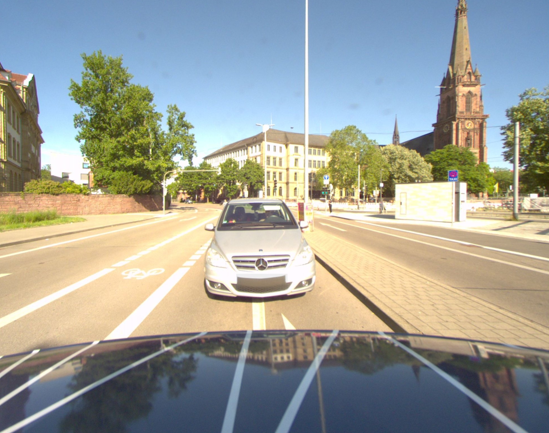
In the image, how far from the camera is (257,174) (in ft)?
217

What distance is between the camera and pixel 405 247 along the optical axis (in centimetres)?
962

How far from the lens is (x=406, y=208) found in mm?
20546

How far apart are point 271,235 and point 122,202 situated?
30256 mm

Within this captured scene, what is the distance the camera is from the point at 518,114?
44.9 m

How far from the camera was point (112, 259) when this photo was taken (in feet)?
24.1

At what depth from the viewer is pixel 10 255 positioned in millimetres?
7931

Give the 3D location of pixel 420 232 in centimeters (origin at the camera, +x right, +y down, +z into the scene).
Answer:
(749, 77, 1420)

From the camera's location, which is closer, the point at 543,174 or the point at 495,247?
the point at 495,247

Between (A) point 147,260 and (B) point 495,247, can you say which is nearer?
(A) point 147,260

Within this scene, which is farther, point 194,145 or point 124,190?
point 194,145

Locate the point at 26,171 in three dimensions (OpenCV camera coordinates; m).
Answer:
(-38.56, -6.98, 35.60)

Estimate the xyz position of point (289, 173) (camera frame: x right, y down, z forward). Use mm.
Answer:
(4235, -13515, 80047)

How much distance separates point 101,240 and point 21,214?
11449mm

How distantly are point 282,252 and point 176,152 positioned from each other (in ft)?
113

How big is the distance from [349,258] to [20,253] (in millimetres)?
10983

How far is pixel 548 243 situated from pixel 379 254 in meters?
7.53

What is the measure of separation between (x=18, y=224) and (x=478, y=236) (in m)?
24.5

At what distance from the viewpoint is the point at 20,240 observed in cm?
1016

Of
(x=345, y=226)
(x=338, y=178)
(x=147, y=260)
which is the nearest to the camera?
(x=147, y=260)

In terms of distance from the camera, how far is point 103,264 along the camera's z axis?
6.64 m

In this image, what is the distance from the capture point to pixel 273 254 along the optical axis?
382cm

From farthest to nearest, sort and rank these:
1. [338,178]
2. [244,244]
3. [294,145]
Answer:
[294,145], [338,178], [244,244]
